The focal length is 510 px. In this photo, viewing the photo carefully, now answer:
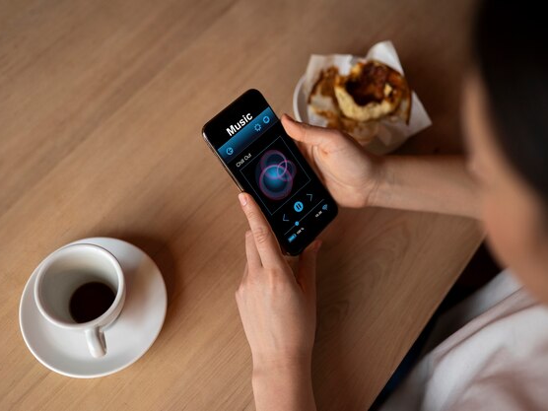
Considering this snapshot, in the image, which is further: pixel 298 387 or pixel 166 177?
pixel 166 177

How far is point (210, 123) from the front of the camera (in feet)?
1.85

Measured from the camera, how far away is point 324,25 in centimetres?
77

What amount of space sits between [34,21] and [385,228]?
56 cm

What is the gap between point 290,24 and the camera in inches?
29.9

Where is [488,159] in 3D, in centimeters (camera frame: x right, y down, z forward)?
(15, -3, 36)

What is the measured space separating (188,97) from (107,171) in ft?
0.49

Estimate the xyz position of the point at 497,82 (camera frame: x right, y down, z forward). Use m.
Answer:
(0.14, -0.08, 0.32)

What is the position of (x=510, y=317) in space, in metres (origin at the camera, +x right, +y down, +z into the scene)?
(0.26, 0.12, 0.57)

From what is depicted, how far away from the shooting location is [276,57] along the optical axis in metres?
0.73

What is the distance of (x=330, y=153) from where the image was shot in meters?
0.62

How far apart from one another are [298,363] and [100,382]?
22cm

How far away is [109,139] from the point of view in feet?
2.18

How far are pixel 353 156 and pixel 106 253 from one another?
30 centimetres

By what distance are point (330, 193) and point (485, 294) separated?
0.26 meters

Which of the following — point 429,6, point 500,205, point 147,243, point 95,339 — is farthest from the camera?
point 429,6

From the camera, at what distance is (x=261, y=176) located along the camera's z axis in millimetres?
593

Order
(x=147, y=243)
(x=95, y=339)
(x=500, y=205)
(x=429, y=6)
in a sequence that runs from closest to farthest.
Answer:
(x=500, y=205)
(x=95, y=339)
(x=147, y=243)
(x=429, y=6)

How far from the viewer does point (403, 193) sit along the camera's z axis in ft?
2.13

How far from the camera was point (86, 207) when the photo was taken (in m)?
0.63

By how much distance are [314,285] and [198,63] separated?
0.35 meters

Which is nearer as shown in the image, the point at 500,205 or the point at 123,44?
the point at 500,205
